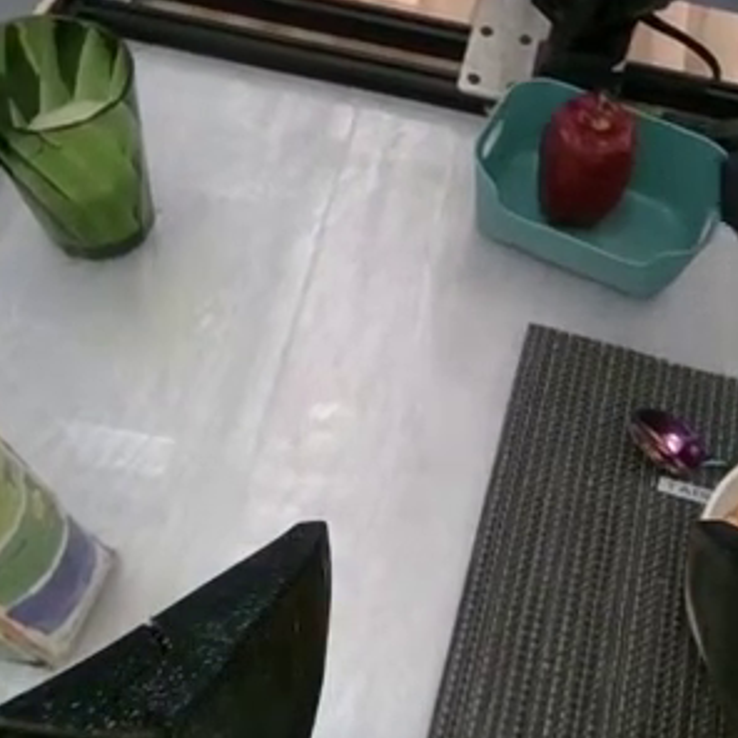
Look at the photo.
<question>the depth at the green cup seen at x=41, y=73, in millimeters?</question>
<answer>440 mm.</answer>
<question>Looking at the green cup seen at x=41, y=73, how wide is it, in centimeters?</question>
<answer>8.0 cm.</answer>
